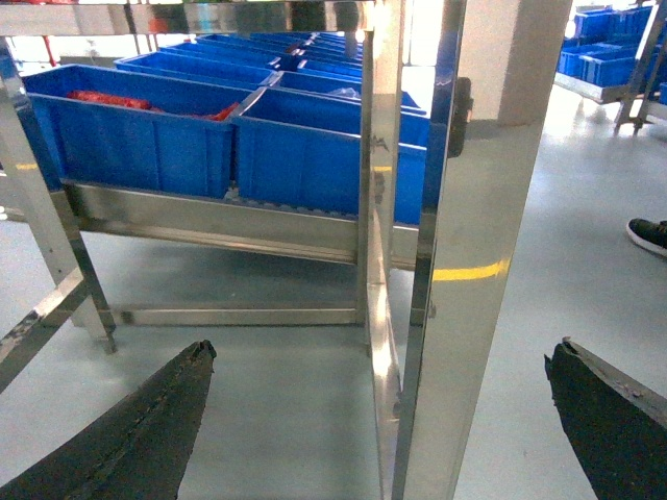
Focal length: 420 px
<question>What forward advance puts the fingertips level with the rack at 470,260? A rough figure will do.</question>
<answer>about 10 cm</answer>
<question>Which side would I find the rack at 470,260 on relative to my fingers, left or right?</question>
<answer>right</answer>
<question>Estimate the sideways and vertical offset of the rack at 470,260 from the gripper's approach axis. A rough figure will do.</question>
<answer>5 cm right, 3 cm down</answer>
